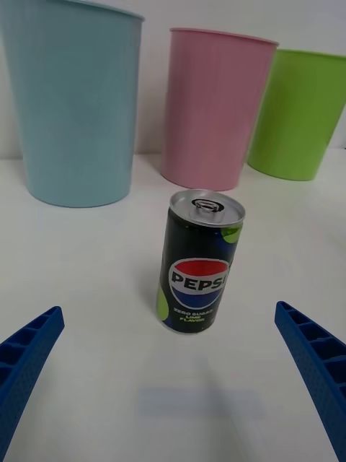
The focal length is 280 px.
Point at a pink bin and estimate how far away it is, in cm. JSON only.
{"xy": [214, 95], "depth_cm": 40.3}
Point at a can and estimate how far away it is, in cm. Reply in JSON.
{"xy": [201, 240], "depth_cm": 17.9}
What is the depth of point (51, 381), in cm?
18.4
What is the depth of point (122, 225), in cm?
36.0
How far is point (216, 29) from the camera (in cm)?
52.5
